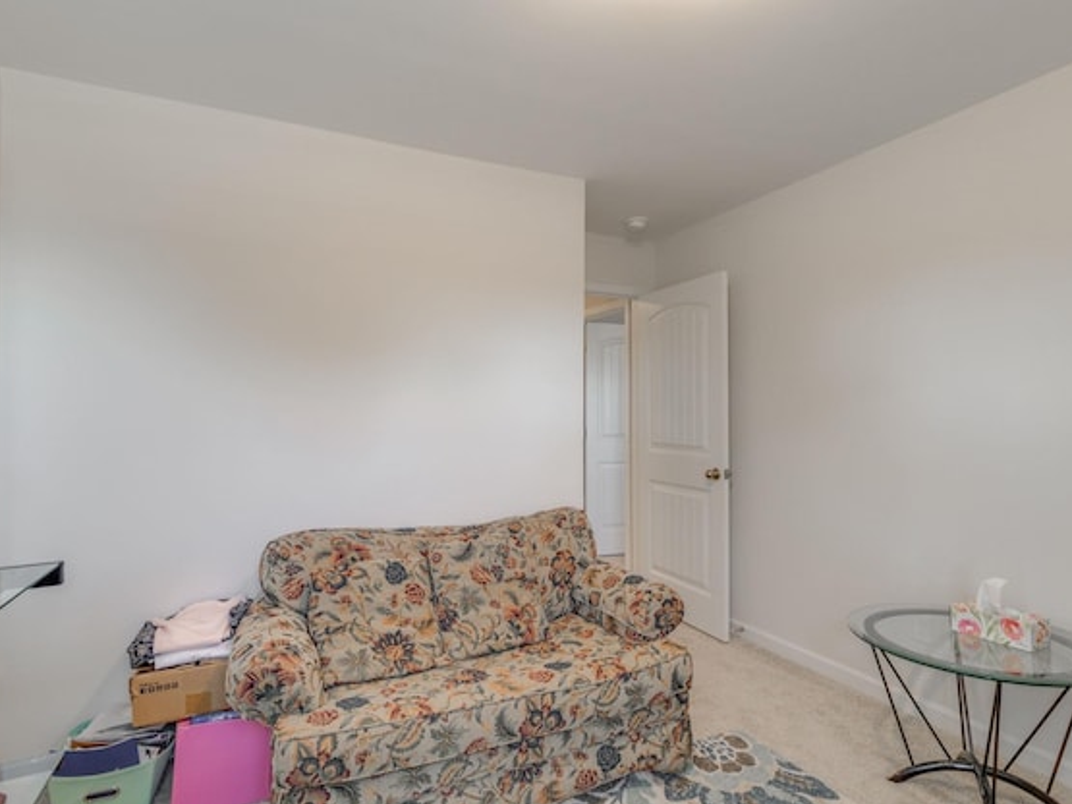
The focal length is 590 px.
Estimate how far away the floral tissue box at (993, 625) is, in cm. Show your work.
Edges: (949, 613), (1049, 637)
Real size ≈ 33.6 cm
Size in pixels = √((1049 - 949)² + (637 - 613)²) = 103 px
Depth = focal length × real size / size in pixels = 590 × 33.6 / 103 = 192.5 cm
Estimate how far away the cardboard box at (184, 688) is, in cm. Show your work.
Edges: (129, 701), (225, 686)
Real size ≈ 31.7 cm
Size in pixels = √((225 - 129)² + (701 - 686)²) = 97 px
Depth = focal length × real size / size in pixels = 590 × 31.7 / 97 = 192.8 cm
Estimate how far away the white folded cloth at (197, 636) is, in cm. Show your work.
Edges: (155, 668), (244, 597)
Real size ≈ 39.8 cm
Size in pixels = √((244 - 155)² + (668 - 597)²) = 114 px
Depth = focal length × real size / size in pixels = 590 × 39.8 / 114 = 206.0 cm
